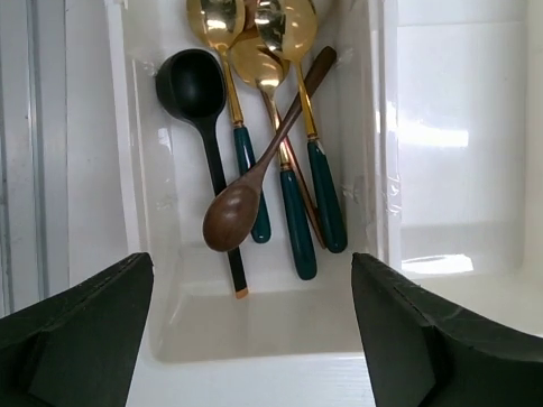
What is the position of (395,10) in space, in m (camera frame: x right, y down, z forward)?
(0.063, -0.098, 0.225)

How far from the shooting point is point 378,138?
9.18 inches

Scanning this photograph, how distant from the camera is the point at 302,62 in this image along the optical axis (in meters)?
0.31

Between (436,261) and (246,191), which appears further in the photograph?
(436,261)

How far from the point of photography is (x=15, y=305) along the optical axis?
0.35 metres

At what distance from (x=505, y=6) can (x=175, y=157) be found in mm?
260

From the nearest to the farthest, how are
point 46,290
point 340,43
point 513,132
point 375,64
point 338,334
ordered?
point 375,64 < point 338,334 < point 340,43 < point 513,132 < point 46,290

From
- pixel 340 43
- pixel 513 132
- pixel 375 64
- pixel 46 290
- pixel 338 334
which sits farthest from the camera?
pixel 46 290

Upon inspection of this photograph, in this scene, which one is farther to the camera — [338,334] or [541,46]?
[541,46]

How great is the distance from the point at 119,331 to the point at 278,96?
9.21 inches

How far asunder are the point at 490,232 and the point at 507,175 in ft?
0.15

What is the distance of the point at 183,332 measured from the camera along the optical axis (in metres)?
0.28

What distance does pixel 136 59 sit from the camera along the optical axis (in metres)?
0.25

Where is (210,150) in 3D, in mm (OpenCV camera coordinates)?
(-42, -36, 300)

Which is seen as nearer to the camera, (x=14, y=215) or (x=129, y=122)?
(x=129, y=122)

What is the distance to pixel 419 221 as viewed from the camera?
13.02 inches

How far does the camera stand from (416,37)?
1.040 ft

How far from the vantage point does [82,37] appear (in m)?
0.32

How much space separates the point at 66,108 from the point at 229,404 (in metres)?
0.26

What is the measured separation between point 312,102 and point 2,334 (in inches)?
10.51

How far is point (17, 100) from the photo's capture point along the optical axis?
0.34 meters

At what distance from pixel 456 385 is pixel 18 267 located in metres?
0.37

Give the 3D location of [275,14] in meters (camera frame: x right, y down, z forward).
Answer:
(0.002, -0.118, 0.277)
